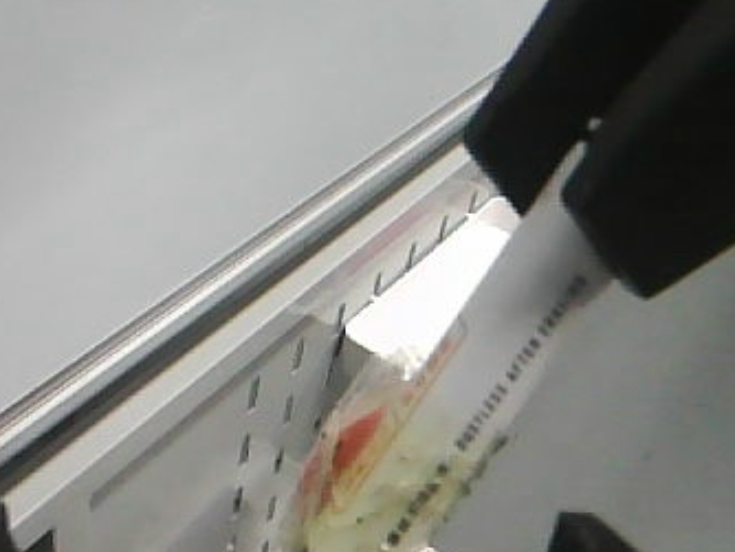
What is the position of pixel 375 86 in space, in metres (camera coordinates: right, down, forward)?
(0.003, -0.083, 0.479)

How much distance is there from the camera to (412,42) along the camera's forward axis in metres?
0.492

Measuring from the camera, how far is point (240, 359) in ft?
1.575

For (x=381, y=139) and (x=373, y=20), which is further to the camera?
(x=381, y=139)

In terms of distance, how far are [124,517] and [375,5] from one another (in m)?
0.248

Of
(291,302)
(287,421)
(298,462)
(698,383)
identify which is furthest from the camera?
(698,383)

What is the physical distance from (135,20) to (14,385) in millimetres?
124

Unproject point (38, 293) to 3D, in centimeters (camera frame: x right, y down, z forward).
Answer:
(-10.4, 0.6, 33.6)

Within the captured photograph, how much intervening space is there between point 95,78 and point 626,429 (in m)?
1.435

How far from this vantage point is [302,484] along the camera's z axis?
16.7cm

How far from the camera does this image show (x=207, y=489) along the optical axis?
1.815 feet

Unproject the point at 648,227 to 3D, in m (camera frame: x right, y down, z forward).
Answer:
(0.035, -0.006, 0.138)

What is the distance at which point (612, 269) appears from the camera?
0.144 meters

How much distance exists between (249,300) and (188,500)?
120 millimetres

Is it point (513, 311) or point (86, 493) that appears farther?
point (86, 493)

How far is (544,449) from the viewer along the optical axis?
157.8cm

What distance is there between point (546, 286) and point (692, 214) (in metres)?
0.021

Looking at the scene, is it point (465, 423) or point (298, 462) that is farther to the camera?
point (298, 462)

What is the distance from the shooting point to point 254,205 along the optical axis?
432mm

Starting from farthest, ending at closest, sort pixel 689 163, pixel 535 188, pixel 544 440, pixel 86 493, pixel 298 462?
pixel 544 440 → pixel 298 462 → pixel 86 493 → pixel 535 188 → pixel 689 163

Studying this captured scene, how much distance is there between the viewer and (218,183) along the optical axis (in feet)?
1.314

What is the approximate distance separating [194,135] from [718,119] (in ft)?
0.857

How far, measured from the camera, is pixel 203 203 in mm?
397
